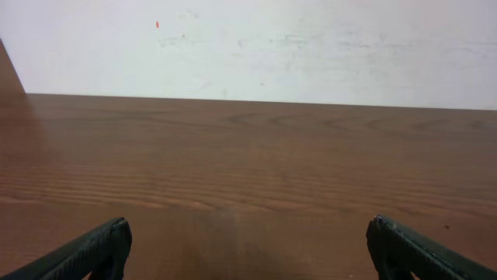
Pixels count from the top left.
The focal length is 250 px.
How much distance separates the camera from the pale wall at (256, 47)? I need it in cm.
56 centimetres

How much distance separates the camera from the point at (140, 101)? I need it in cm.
60 centimetres

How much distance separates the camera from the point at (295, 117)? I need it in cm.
55 centimetres

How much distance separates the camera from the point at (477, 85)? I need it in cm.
59 centimetres

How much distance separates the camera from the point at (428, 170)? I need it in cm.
41 centimetres

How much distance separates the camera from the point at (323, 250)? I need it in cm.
28 centimetres

